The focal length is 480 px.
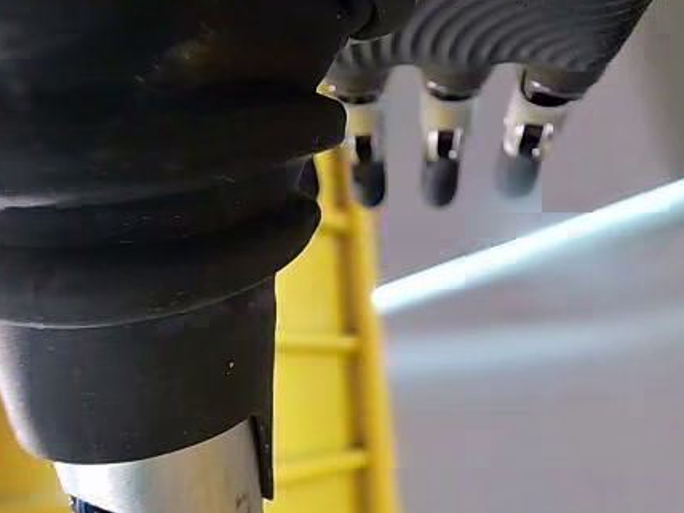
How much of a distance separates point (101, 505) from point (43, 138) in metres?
0.06

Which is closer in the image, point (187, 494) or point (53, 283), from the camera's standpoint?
point (53, 283)

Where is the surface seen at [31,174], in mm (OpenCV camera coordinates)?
(-29, -8, 47)

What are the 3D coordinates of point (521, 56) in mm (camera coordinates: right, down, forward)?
(44, -49, 116)

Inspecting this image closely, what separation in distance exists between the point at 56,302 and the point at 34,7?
0.03m

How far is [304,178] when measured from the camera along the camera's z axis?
79 mm

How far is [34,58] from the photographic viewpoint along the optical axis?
0.04 meters

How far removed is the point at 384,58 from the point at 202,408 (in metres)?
0.09

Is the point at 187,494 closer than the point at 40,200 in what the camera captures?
No

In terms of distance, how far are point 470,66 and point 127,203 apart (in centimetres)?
9.8

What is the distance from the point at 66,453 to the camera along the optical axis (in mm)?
68

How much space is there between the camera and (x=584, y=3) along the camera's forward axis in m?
0.09

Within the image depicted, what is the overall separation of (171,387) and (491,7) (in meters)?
0.09

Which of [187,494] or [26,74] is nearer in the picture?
[26,74]

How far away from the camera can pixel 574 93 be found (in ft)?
0.46

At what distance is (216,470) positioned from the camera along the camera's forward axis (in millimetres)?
74

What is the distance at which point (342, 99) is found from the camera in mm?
124

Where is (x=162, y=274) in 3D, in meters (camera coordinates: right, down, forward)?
(-0.019, 0.002, 0.054)

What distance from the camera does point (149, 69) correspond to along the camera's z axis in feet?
0.15

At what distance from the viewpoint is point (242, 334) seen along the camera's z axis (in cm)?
6.8

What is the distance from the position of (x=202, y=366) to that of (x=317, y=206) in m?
0.03
